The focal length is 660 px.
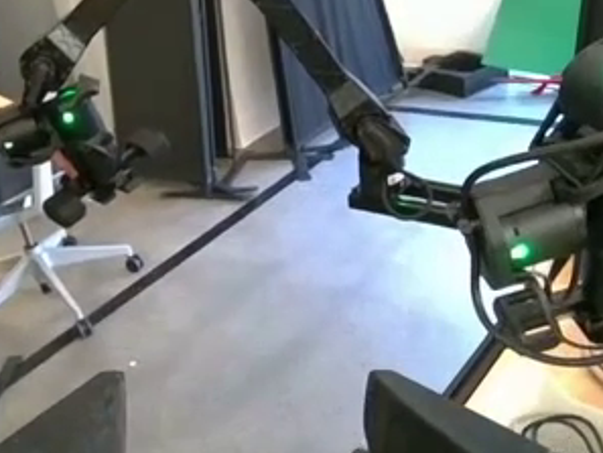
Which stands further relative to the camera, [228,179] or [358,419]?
[228,179]

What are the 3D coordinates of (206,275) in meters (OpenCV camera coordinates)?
(-0.355, 0.179, 2.392)

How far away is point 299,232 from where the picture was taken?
260.2 centimetres

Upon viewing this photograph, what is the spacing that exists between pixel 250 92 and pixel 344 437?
190.2 cm

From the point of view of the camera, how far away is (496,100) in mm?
3439

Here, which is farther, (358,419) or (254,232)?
(254,232)

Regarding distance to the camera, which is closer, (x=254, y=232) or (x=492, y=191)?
(x=492, y=191)

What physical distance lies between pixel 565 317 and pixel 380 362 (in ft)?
4.609

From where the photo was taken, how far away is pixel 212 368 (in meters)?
1.929

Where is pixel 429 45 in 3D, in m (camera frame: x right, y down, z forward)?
(0.645, -0.939, 3.695)

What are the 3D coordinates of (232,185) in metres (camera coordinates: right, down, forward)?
(-0.322, -0.182, 2.996)

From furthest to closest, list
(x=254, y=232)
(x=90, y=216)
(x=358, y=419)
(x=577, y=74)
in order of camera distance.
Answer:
1. (x=90, y=216)
2. (x=254, y=232)
3. (x=358, y=419)
4. (x=577, y=74)

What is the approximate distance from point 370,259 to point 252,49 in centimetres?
120.4

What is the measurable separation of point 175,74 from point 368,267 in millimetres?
1201

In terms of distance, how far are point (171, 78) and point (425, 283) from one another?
4.594 feet

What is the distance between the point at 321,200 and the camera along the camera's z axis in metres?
2.823

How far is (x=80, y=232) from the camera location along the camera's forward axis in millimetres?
2757

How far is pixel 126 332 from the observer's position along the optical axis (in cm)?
212.4

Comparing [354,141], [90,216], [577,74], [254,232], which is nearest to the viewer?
[577,74]

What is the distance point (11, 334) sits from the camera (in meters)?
2.137

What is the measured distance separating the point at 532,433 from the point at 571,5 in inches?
128.89

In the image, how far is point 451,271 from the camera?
229.9cm

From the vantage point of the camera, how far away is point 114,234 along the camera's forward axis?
2.734 m
